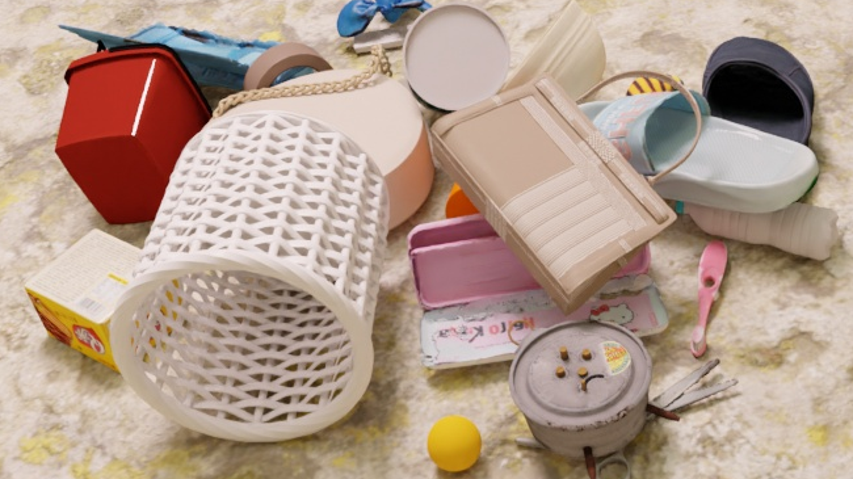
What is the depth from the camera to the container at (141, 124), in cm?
119.3
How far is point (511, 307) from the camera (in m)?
0.927
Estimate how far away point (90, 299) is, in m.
1.006
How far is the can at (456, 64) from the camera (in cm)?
117.1
